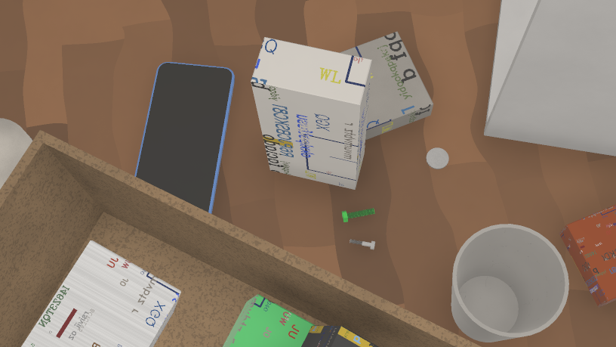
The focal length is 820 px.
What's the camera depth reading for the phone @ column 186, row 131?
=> About 30.8 inches.
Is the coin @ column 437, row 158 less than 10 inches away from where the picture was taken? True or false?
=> False.
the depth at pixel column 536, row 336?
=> About 28.1 inches.
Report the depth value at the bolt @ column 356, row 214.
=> About 29.5 inches.
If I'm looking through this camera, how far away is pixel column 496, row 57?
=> About 31.5 inches.
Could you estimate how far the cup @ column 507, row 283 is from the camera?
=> About 28.5 inches.
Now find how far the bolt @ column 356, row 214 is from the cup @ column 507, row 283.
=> About 5.8 inches.
